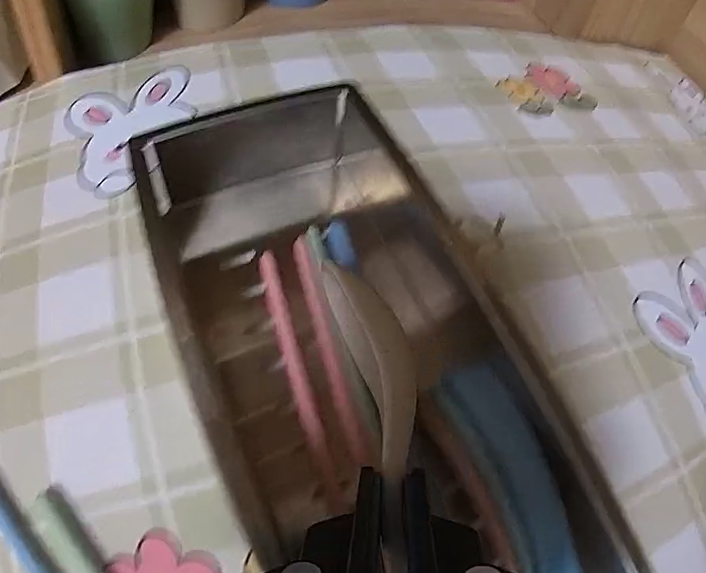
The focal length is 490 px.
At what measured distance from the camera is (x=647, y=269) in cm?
22.1

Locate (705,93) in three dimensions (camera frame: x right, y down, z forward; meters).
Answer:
(0.337, -0.206, 0.364)

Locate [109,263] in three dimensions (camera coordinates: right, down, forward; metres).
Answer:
(-0.102, -0.012, 0.189)

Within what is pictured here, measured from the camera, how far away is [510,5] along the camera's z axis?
416 millimetres

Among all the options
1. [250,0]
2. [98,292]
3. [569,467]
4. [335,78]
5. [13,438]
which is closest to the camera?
[569,467]

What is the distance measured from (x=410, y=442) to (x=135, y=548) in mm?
98

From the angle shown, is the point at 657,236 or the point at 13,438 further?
the point at 657,236

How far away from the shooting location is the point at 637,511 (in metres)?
0.153

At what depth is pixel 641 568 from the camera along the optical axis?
10.6 cm

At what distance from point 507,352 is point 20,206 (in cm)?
22.9

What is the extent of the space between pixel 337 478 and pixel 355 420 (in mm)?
21

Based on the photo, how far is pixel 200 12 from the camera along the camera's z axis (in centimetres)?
31.8

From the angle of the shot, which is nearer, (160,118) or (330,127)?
(330,127)

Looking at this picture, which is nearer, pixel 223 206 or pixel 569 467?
pixel 569 467

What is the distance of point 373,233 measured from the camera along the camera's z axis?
19.2cm

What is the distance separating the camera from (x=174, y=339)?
13.0 centimetres

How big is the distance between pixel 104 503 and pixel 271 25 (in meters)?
0.340

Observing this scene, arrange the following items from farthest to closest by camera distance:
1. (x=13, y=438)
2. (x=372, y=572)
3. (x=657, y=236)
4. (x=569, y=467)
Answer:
(x=657, y=236), (x=13, y=438), (x=569, y=467), (x=372, y=572)

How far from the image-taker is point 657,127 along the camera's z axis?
0.302 meters

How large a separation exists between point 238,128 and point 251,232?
0.145 ft

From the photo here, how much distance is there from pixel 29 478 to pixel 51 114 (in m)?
0.206

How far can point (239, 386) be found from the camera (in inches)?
6.55

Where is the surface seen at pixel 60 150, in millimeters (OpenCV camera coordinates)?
(-156, -78, 222)
